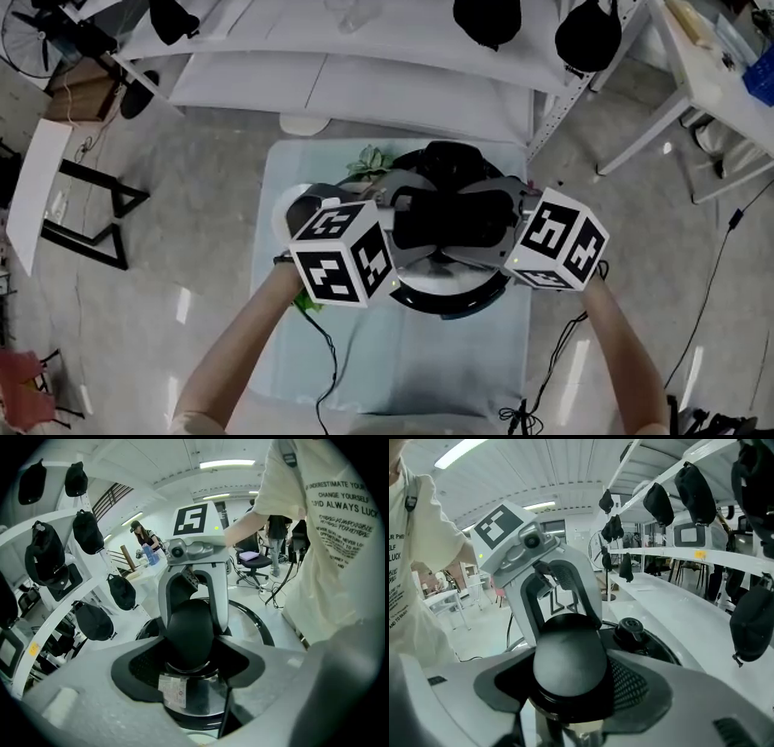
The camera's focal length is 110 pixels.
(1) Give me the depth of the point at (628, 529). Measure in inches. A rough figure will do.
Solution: 177 inches
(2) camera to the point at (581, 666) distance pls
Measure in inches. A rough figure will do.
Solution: 3 inches
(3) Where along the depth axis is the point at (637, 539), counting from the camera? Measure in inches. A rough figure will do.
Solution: 84 inches
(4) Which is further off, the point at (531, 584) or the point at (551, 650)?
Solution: The point at (531, 584)
